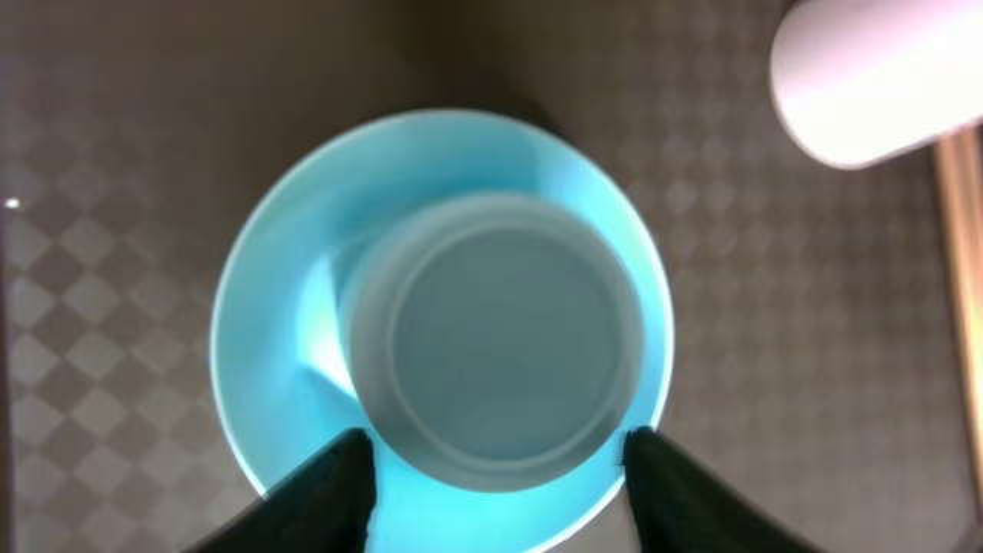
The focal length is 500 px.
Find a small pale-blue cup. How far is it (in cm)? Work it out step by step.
Position in the image: (499, 346)
Edge pixels: (488, 194), (501, 490)
Size in pixels = √((501 - 488)² + (490 - 194)²) = 296 px
Actual size ≈ 4.7 cm
Depth = focal length × actual size / size in pixels = 500 × 4.7 / 296 = 7.9 cm
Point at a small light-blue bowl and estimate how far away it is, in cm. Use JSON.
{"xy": [271, 338], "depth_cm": 13.3}
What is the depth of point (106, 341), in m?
0.15
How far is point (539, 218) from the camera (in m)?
0.08
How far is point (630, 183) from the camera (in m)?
0.19
